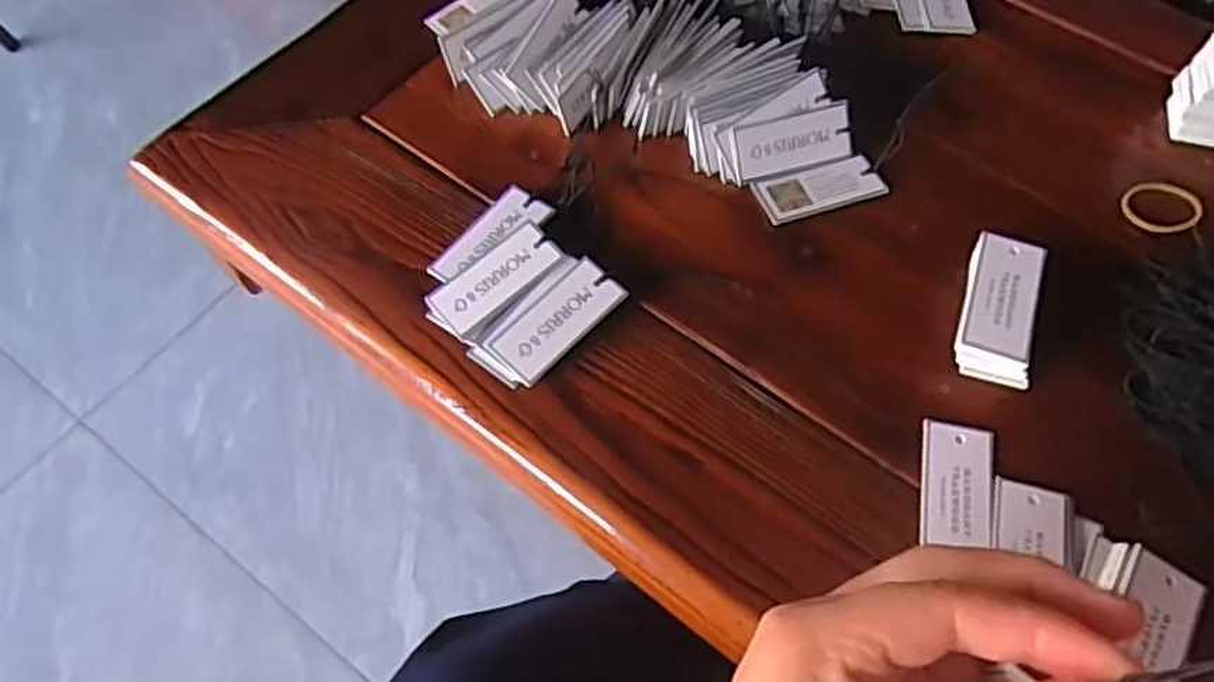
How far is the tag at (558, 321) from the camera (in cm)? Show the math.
Opposite edges: (508, 369), (608, 277)
Real span ≈ 5.7 cm
Apparent span = √((608 − 508)² + (369 − 277)²) = 136 px
Focal length ≈ 810 px
Distance = focal length × real span ÷ apparent span = 810 × 5.7 ÷ 136 = 33.9 cm
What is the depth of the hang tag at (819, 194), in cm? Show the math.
Opposite edges: (760, 206), (880, 175)
Real span ≈ 5.8 cm
Apparent span = √((880 − 760)² + (206 − 175)²) = 124 px
Distance = focal length × real span ÷ apparent span = 810 × 5.8 ÷ 124 = 37.9 cm
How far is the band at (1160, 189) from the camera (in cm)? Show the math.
Opposite edges: (1119, 208), (1204, 208)
Real span ≈ 3.9 cm
Apparent span = 1204 − 1119 = 85 px
Distance = focal length × real span ÷ apparent span = 810 × 3.9 ÷ 85 = 37.2 cm
